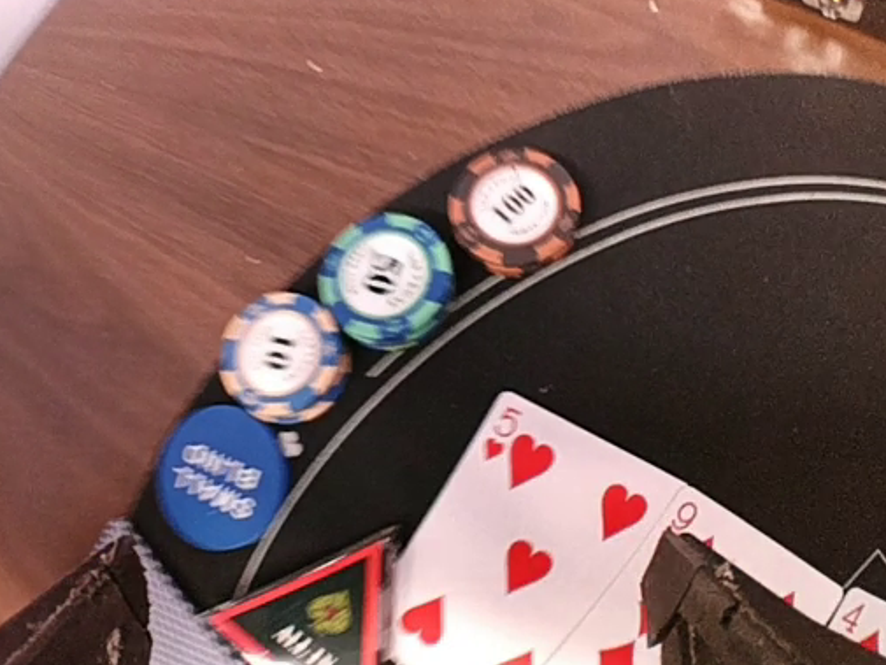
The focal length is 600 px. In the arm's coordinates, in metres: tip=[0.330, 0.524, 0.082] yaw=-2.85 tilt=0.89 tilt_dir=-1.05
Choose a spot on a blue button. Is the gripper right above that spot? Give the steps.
Blue button: at (221, 469)
Spot straight below the gripper: (471, 560)
Error right in the picture ≈ -0.078 m
Error up in the picture ≈ 0.028 m
Picture right, in the arm's axes = (cos(yaw), sin(yaw)) = (cos(-2.85), sin(-2.85)) = (-0.958, -0.287)
Picture up, in the arm's axes = (-sin(yaw), cos(yaw)) = (0.287, -0.958)
Move = error right × picture right + error up × picture up = -0.078 × (-0.958, -0.287) + 0.028 × (0.287, -0.958) = (0.083, -0.004) m
Goal = tip + move = (0.330, 0.524) + (0.083, -0.004) = (0.413, 0.520) m
Length of the move = √(0.083² + (-0.004)²) = 0.083 m
Lined up (within 0.02 m)? 0.083 ≥ 0.02, so no
